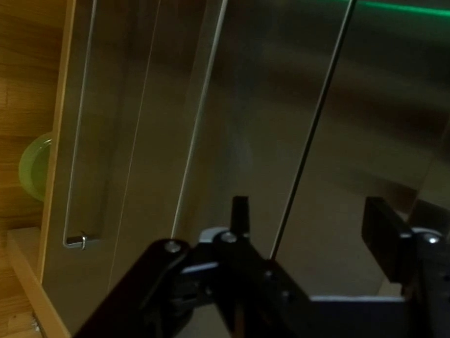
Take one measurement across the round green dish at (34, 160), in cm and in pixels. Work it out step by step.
Actual span: about 12.6 cm
Edges: (30, 195), (36, 138)
Span in the image = sqrt((36 - 30)^2 + (195 - 138)^2) = 57 px
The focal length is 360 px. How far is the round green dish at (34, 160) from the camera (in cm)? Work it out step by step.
Depth = focal length * actual span / span in the image = 360 * 12.6 / 57 = 79.6 cm
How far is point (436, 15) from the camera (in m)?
0.186
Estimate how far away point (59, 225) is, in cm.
58.1
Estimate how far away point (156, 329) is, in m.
0.094
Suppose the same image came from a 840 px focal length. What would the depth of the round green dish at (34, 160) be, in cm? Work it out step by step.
Depth = focal length * actual span / span in the image = 840 * 12.6 / 57 = 185.7 cm
